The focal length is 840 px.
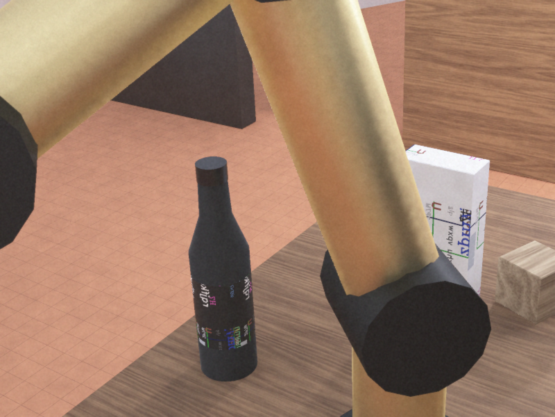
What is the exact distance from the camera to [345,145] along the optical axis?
53.7 cm

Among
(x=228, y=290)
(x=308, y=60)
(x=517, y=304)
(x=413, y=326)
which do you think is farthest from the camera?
(x=517, y=304)

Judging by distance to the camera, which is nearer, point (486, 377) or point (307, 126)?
point (307, 126)

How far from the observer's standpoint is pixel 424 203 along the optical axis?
2.881ft

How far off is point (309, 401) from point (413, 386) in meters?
0.227

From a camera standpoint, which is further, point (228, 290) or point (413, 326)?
point (228, 290)

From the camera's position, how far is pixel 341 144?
53.7 cm

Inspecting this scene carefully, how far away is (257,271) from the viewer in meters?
1.050

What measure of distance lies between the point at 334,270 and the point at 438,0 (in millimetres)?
2135

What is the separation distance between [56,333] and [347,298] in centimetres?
155.9

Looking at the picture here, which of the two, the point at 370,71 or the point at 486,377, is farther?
the point at 486,377

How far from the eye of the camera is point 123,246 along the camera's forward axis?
2.418 m

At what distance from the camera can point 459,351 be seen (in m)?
0.614

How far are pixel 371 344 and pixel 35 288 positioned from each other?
179.3 centimetres

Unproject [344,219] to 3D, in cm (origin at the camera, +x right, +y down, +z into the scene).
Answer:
(4.5, 0.7, 56.9)

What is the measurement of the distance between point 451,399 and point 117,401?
0.331 metres

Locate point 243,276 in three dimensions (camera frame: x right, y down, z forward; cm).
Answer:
(-3.3, 6.6, 81.6)

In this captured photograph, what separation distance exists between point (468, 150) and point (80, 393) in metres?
1.533

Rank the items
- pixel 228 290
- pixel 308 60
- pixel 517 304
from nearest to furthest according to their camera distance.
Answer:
pixel 308 60 → pixel 228 290 → pixel 517 304

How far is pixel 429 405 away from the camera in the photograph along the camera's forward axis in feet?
2.149

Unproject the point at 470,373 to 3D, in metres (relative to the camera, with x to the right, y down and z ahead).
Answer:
(0.196, 0.167, 0.853)

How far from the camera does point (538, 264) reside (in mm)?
920

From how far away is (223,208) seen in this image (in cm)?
79.0
